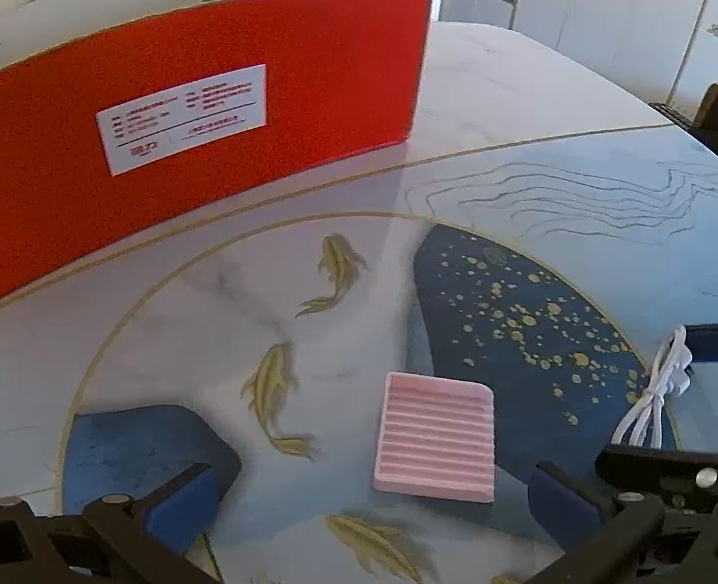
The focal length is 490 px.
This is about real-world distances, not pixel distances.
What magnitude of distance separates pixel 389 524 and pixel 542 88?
0.405 m

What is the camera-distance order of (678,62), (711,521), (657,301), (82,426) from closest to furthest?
(711,521)
(82,426)
(657,301)
(678,62)

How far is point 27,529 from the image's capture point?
6.8 centimetres

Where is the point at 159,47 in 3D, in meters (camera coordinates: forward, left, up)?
(0.173, 0.083, 0.104)

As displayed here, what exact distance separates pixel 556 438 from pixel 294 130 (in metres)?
0.196

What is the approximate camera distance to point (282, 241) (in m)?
0.233

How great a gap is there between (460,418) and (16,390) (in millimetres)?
182

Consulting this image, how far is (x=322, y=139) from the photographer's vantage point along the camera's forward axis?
10.40 inches

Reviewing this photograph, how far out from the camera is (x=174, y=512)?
10.3 centimetres

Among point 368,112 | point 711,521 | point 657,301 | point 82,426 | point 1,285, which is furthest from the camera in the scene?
point 368,112

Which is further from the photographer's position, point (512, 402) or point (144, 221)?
point (144, 221)

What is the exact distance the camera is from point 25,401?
16.5cm

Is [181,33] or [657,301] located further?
[657,301]

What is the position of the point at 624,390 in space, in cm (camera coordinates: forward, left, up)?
(18.4, -11.4, -4.0)

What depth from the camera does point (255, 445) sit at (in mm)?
161

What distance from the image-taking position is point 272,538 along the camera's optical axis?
139 mm

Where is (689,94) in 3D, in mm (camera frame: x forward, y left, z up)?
(1541, -1330, 863)

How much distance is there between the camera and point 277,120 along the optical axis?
0.780 ft

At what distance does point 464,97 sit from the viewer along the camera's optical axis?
366 mm

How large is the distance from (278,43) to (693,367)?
0.819 feet

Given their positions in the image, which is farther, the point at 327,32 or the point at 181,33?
the point at 327,32

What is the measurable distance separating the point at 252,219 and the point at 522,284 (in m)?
0.137

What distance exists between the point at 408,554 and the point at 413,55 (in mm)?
247
